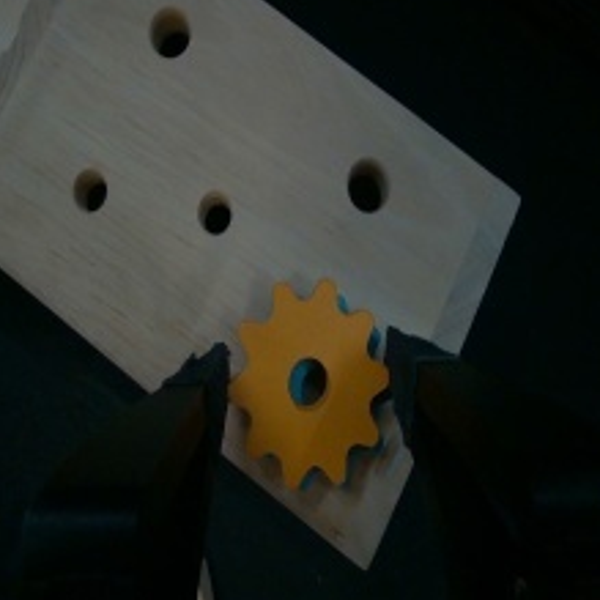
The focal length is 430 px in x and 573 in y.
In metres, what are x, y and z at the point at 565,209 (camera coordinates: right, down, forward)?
(0.187, -0.048, 0.306)

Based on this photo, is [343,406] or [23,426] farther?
[23,426]

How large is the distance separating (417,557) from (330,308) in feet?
0.63

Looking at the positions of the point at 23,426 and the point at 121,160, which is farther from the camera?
the point at 23,426

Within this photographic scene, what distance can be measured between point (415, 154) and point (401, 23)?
187 mm

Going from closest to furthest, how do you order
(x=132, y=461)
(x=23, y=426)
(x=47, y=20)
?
(x=132, y=461) < (x=47, y=20) < (x=23, y=426)

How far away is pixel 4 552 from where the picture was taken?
26.2cm

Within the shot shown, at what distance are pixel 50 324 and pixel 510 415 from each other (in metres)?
0.28

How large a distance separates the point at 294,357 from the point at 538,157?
0.839 feet

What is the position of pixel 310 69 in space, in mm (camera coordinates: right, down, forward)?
(4, -67, 167)

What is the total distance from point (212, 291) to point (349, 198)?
0.189ft

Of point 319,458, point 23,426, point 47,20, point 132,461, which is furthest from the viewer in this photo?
point 23,426

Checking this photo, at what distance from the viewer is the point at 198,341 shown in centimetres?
15.6

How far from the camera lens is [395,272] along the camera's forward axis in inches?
6.38

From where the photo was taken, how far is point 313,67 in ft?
0.55

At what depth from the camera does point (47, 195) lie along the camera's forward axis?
159 millimetres

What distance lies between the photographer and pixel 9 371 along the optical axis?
27.2 cm

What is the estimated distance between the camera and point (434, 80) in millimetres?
312

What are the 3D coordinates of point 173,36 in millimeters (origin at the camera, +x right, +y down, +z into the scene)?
(-53, -82, 178)

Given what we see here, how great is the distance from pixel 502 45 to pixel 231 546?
1.061 feet

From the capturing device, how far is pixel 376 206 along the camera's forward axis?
0.18m

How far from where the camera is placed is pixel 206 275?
0.16 metres
